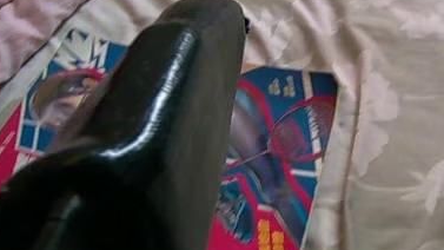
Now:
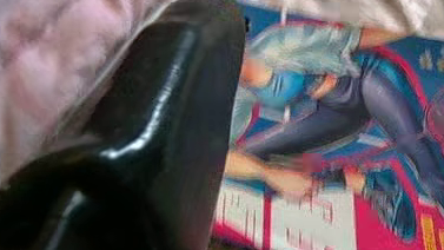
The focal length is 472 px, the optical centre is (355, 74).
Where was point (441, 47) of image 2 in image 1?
[287, 75]
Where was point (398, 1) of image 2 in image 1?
[261, 36]
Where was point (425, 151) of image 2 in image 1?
[268, 165]
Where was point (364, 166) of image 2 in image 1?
hidden
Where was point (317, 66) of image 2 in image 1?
hidden
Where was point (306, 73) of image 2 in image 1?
hidden
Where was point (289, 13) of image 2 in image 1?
hidden
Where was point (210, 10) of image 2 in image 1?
on the gripper
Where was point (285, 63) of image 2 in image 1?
hidden
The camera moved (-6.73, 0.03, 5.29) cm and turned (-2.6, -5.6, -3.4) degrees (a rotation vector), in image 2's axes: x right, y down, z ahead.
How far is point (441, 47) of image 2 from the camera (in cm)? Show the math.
In image 1: (287, 75)
Lens distortion: small
Corrected for the turn = (287, 75) rotated by (2.6, 5.6, 3.4) degrees = (334, 51)
Disparity in x = 334 - 441 = -107 px
Pixels from centre = 334 - 355 = -21 px
Depth = (focal length * move right - pixels from centre * move ahead) / disparity = (472 * (-6.73) - (-21) * 5.29) / (-107) = (-3176.56 - (-111.09)) / (-107) = -3065.47 / (-107) = 28.6 cm
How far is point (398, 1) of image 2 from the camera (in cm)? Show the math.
In image 1: (261, 36)
Lens distortion: small
Corrected for the turn = (261, 36) rotated by (2.6, 5.6, 3.4) degrees = (311, 11)
Disparity in x = 311 - 398 = -87 px
Pixels from centre = 311 - 355 = -44 px
Depth = (focal length * move right - pixels from centre * move ahead) / disparity = (472 * (-6.73) - (-44) * 5.29) / (-87) = (-3176.56 - (-232.76)) / (-87) = -2943.8 / (-87) = 33.8 cm
